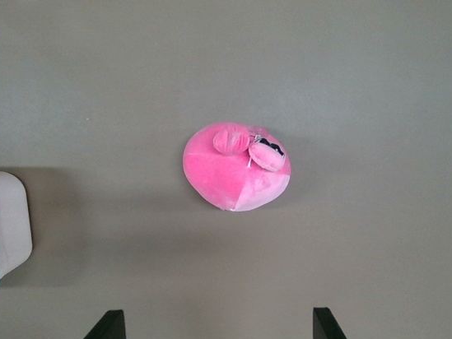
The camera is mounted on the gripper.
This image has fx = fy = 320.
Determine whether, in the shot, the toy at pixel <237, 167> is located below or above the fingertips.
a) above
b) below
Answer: a
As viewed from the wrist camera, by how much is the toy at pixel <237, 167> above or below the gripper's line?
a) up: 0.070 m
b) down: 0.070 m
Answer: a
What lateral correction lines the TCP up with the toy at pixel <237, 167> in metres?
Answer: Right: 0.009 m.
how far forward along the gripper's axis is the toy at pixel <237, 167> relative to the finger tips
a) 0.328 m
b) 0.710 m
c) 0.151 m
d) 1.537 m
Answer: a
